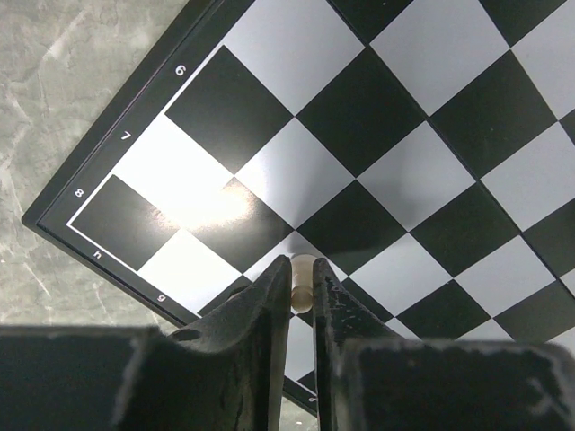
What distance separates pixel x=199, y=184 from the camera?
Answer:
14.7 centimetres.
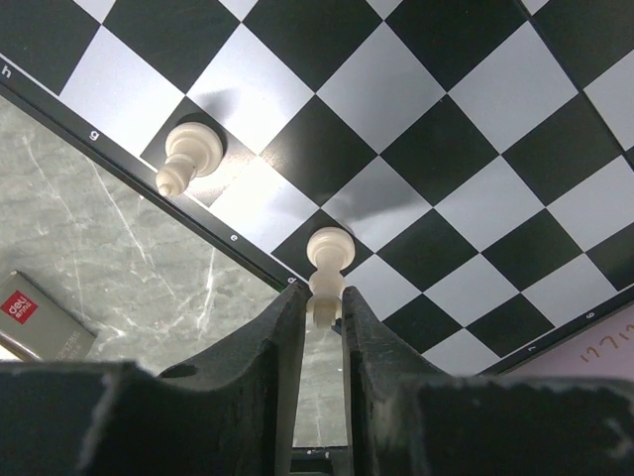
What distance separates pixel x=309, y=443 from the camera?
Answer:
29.5 centimetres.
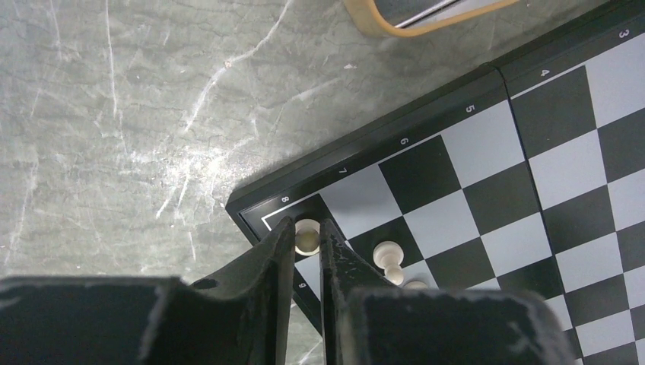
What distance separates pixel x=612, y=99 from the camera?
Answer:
14.4 centimetres.
